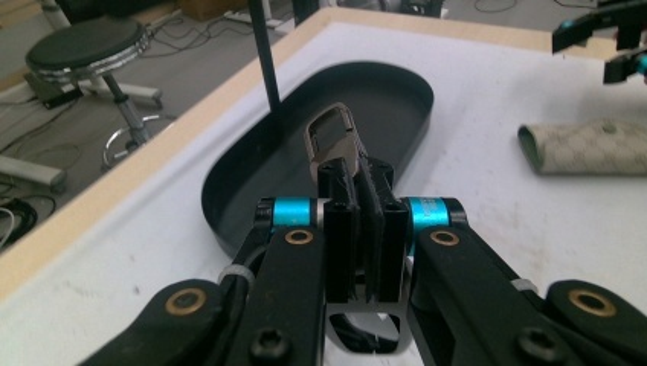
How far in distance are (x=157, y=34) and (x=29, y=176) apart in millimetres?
1312

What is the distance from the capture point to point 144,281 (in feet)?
0.870

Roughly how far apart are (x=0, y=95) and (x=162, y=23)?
100.9 centimetres

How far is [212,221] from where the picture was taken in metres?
0.285

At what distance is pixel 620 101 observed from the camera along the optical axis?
384 mm

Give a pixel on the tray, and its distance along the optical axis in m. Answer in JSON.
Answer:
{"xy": [229, 221], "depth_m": 0.299}

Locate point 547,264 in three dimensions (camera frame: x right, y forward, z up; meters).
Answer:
(0.170, 0.251, -0.062)

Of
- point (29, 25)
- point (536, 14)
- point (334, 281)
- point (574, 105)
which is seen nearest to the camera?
point (334, 281)

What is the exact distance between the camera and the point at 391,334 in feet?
0.291

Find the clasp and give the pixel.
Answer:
(333, 138)

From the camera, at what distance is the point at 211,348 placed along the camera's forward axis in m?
0.054

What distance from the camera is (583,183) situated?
302 millimetres

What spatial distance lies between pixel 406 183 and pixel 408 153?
0.029m

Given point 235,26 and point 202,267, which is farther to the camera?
point 235,26

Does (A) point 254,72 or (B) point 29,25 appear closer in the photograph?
(A) point 254,72

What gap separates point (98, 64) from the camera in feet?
2.850

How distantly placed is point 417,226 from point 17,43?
1924mm

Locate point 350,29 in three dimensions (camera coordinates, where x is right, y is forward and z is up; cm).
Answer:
(4.6, 57.8, 26.9)

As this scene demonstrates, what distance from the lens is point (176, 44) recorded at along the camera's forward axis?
1990 millimetres
